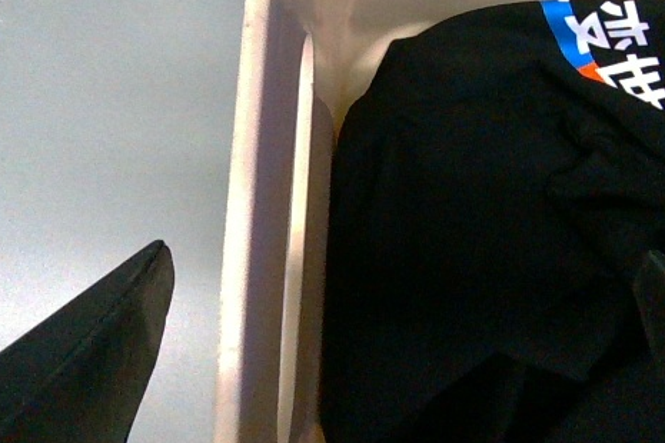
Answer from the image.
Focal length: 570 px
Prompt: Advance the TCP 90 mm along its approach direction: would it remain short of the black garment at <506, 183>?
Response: yes

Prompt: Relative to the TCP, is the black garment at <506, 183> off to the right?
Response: yes

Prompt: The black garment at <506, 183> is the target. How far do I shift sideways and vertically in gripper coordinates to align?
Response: right by 58 mm, down by 65 mm

